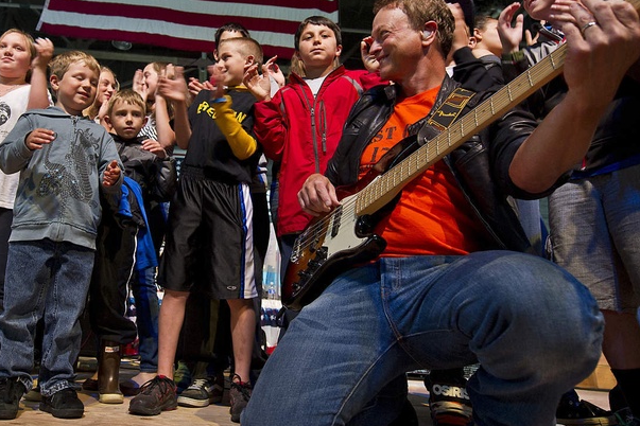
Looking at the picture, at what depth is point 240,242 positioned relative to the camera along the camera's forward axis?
297cm

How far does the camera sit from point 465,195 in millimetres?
1706

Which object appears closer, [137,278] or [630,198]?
[630,198]

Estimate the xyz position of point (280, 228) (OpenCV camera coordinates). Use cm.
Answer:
(-19, 7, 294)

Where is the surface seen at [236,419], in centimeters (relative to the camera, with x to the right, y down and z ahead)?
(-35, 84, 252)

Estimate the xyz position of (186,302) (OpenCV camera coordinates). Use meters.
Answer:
(-0.67, 0.45, 3.01)

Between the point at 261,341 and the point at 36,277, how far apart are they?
1.87 metres

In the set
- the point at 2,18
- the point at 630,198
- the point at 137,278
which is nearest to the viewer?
the point at 630,198

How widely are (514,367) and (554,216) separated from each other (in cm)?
103

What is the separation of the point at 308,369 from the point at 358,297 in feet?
0.80

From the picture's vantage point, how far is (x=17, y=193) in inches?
102

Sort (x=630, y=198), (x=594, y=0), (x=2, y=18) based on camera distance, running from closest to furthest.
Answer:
(x=594, y=0) → (x=630, y=198) → (x=2, y=18)

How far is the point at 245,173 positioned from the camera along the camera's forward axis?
10.2 feet

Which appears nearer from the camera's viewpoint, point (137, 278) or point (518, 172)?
point (518, 172)

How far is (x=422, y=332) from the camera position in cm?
162

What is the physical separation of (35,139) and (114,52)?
10.6 m

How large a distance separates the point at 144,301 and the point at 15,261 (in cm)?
130

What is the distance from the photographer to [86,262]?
259 centimetres

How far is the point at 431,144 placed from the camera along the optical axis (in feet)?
5.38

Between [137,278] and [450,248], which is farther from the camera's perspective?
[137,278]

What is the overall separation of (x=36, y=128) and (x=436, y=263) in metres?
1.82

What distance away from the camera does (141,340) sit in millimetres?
3477

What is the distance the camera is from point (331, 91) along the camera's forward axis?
9.69 feet
